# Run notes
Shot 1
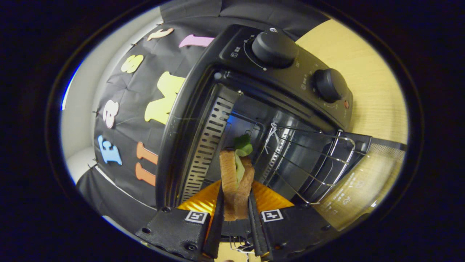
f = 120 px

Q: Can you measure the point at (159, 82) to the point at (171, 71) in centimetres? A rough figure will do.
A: 12 cm
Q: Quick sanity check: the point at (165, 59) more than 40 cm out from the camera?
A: yes
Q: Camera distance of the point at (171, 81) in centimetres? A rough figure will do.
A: 58 cm
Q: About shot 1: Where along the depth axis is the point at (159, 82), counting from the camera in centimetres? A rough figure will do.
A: 58 cm
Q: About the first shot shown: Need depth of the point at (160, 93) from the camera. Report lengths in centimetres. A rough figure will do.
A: 59 cm
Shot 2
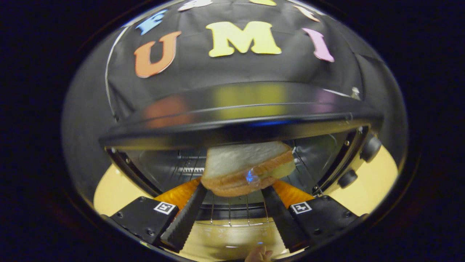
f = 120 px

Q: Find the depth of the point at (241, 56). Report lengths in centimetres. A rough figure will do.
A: 45 cm
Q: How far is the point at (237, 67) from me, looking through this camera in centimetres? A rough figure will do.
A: 47 cm
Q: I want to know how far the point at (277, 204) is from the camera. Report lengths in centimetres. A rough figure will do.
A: 8 cm
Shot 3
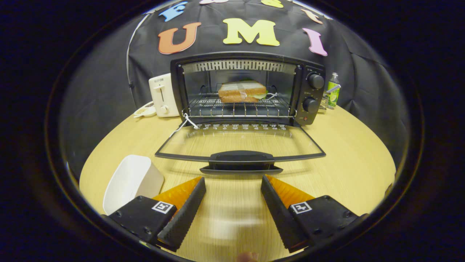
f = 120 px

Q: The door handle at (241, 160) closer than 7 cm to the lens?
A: no
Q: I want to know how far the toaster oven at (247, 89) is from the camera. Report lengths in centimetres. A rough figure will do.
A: 24 cm
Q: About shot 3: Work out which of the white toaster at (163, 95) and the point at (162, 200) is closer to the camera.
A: the point at (162, 200)
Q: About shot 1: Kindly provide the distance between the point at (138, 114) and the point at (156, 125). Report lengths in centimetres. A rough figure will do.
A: 21 cm
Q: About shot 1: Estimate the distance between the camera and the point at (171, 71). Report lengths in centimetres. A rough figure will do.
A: 57 cm
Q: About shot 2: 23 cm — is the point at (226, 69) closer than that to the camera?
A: no
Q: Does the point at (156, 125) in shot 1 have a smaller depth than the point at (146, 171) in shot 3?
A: no
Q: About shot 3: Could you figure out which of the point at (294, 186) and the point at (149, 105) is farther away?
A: the point at (149, 105)
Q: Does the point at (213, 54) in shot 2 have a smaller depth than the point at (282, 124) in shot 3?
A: no
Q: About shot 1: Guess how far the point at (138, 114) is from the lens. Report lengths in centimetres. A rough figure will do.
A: 60 cm
